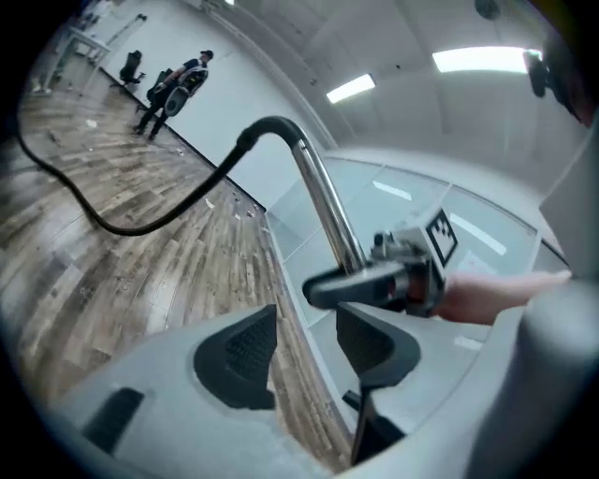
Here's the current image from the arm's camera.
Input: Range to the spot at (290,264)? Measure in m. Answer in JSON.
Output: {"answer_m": 2.193}
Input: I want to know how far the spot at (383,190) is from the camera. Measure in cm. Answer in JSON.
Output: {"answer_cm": 180.7}
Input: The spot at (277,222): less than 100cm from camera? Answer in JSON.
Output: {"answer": false}
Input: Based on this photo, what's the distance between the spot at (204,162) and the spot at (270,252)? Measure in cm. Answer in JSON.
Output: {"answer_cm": 288.1}
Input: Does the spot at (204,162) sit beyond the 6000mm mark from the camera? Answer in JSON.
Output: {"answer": false}
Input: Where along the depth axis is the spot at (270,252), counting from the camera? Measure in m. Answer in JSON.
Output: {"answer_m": 2.355}
